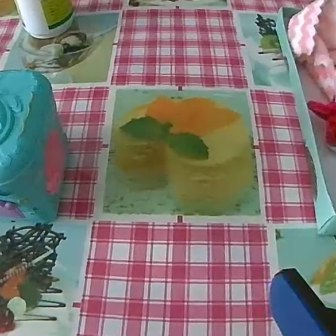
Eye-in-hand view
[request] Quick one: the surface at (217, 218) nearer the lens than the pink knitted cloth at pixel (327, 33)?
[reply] Yes
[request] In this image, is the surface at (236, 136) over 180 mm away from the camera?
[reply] Yes
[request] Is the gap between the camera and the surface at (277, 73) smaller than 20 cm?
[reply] No
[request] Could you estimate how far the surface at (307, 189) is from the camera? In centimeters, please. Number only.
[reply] 25.4
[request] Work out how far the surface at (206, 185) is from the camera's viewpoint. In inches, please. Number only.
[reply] 10.0
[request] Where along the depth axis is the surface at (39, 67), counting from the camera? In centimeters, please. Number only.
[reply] 32.3
